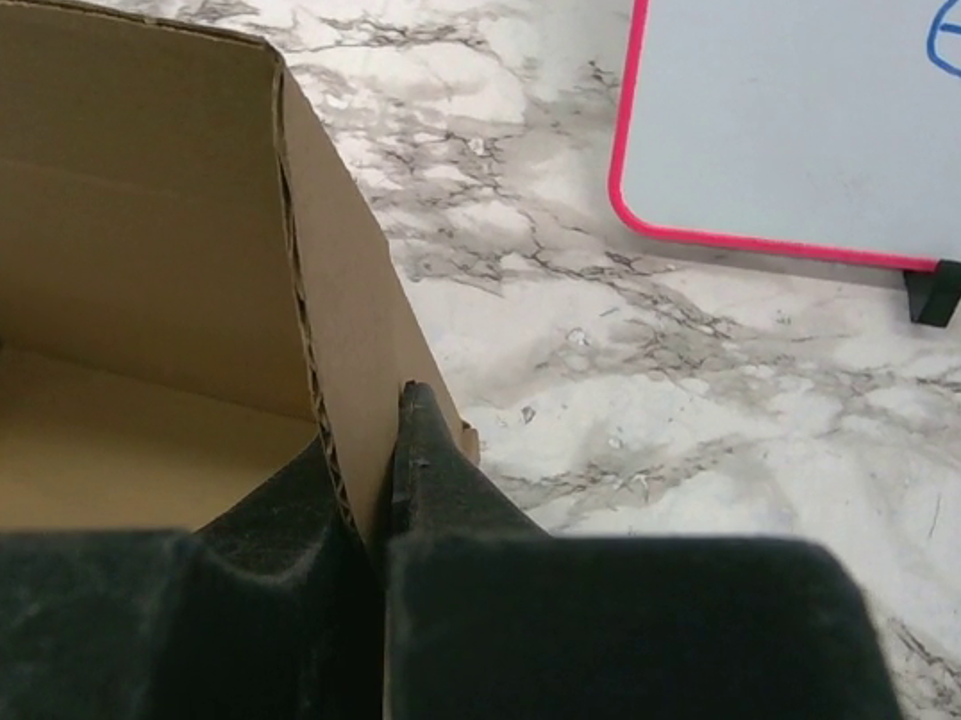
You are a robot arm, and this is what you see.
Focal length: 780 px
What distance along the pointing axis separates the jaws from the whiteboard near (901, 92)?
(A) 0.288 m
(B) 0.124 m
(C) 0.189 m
C
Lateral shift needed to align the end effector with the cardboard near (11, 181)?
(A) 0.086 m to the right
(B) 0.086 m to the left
B
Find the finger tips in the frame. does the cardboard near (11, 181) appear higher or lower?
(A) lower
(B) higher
B
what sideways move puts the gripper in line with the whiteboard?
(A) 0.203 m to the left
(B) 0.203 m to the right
B
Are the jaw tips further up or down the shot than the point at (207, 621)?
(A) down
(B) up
B
